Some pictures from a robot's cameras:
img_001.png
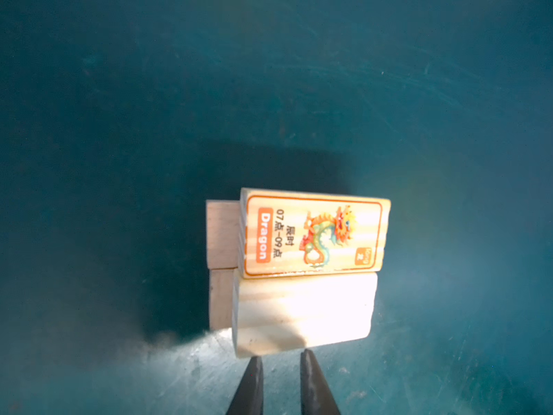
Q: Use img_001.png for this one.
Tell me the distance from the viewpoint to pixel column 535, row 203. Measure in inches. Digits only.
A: 6.7
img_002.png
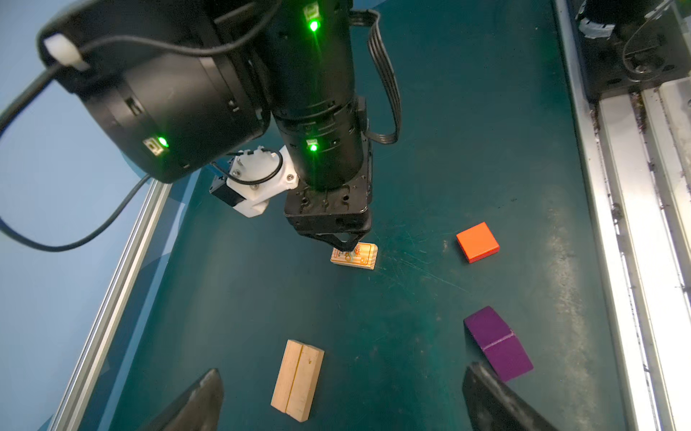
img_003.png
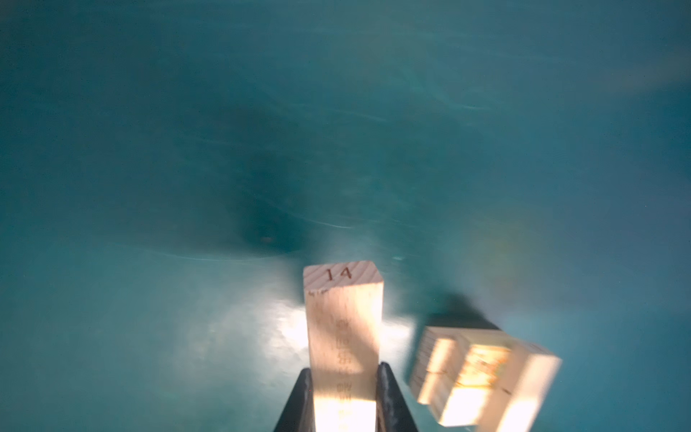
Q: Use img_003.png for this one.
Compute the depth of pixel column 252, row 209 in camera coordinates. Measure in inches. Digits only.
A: 4.8
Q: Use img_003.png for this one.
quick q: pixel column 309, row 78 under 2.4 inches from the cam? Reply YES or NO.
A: NO
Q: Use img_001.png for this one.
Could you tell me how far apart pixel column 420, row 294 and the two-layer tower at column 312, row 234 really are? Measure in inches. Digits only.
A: 4.4
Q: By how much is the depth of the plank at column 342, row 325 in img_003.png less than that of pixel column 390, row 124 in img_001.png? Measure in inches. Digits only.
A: 1.8
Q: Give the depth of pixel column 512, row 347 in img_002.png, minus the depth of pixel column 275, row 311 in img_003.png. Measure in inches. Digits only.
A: 2.7
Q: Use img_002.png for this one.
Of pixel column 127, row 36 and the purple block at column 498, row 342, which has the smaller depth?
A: pixel column 127, row 36
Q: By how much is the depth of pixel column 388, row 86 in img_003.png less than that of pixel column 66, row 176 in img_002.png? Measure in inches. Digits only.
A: 12.3
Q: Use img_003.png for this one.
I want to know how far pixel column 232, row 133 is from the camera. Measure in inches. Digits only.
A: 4.4
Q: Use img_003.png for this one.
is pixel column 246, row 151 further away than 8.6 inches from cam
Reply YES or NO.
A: NO
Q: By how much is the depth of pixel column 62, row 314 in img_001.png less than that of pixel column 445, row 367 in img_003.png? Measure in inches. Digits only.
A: 3.0
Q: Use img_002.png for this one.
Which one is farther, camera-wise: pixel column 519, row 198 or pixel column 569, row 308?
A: pixel column 519, row 198
